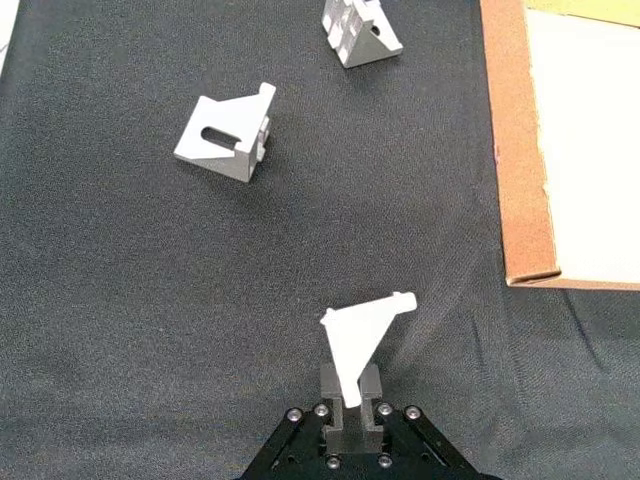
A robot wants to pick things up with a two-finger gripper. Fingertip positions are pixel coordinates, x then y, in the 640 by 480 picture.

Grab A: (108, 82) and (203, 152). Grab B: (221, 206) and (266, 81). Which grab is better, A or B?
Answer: B

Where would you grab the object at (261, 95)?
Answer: [[188, 100], [280, 175]]

